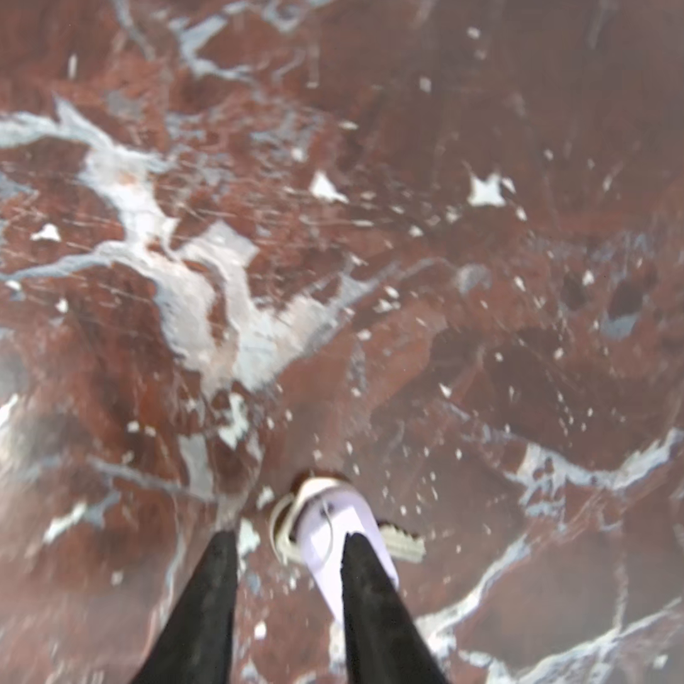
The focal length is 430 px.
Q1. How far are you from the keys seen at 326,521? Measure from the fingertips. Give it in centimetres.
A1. 2.7 cm

